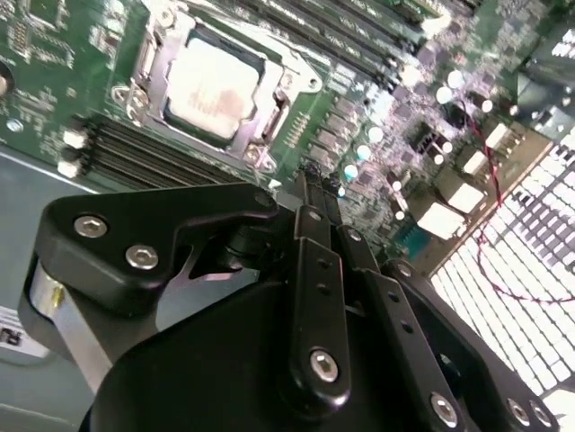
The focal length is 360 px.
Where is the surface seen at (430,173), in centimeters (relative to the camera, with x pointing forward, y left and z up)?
(22.2, -9.0, 2.6)

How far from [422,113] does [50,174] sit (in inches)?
8.94

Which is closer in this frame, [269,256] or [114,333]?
[114,333]

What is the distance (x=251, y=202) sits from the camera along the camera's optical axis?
0.352 ft

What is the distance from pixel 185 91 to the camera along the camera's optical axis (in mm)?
192

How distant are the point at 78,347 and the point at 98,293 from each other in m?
0.012

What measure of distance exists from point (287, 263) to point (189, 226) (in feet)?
0.091

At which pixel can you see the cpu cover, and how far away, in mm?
[271, 107], 197 mm

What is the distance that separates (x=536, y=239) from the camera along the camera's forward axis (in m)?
0.164

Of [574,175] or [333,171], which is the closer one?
[574,175]

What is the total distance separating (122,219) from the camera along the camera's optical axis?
78 mm

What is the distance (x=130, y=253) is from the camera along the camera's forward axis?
7.0 centimetres

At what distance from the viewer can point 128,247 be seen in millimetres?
71

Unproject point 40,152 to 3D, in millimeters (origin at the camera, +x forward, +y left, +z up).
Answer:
(220, 153, 38)

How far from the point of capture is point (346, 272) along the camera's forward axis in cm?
10.6

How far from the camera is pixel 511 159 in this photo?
0.639 ft

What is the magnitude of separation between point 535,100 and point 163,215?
7.91 inches
